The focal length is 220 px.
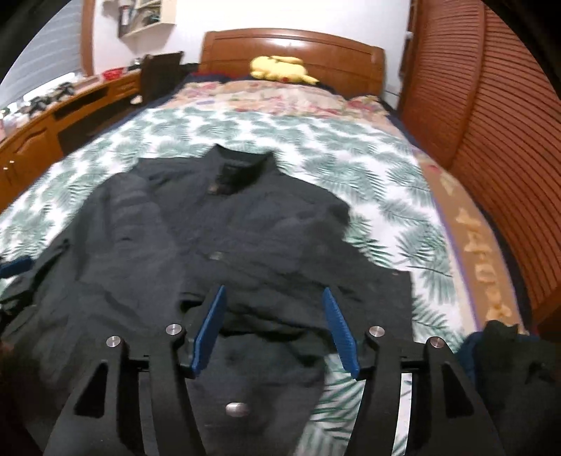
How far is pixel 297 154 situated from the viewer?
19.94 inches

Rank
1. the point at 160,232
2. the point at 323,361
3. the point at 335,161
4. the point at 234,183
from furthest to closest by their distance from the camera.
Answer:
the point at 335,161 > the point at 234,183 > the point at 160,232 > the point at 323,361

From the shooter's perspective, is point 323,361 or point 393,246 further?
point 393,246

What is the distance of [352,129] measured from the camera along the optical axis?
2.247ft

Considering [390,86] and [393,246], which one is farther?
[390,86]

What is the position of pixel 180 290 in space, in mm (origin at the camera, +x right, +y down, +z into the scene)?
(-114, 69, 239)

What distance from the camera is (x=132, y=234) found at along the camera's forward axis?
0.909ft

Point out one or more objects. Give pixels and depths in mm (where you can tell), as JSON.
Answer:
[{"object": "desk", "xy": [52, 116]}, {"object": "jacket", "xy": [210, 228], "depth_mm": 318}]

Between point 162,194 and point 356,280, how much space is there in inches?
13.82

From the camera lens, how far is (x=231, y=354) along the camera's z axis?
0.594ft

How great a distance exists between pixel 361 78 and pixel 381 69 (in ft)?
0.671

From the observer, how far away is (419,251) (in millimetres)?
299

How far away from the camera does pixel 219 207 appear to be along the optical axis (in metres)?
0.350

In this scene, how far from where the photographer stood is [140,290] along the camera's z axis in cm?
22.9

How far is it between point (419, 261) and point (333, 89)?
135.4cm

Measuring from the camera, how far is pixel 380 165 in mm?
462

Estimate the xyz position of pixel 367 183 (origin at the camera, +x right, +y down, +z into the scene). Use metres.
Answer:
(0.197, -0.105, 0.421)

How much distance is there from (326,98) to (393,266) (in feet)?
3.837
